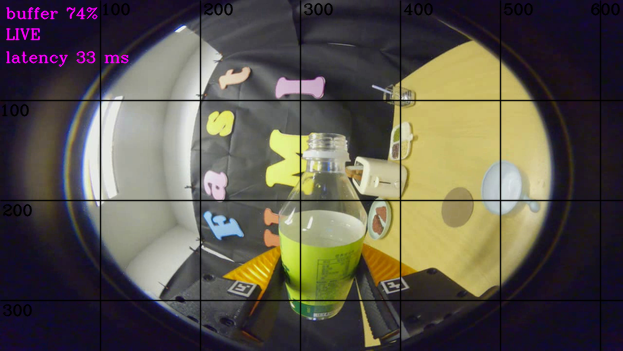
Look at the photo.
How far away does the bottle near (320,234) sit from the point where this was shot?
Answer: ~0.086 metres
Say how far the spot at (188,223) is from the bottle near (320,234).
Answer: ~1.774 metres
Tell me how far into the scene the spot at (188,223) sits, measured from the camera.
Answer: ~1.149 metres
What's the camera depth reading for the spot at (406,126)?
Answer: ~0.520 metres
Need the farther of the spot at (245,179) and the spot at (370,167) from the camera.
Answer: the spot at (245,179)
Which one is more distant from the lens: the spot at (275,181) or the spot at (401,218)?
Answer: the spot at (275,181)
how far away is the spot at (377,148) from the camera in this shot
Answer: ~0.735 metres
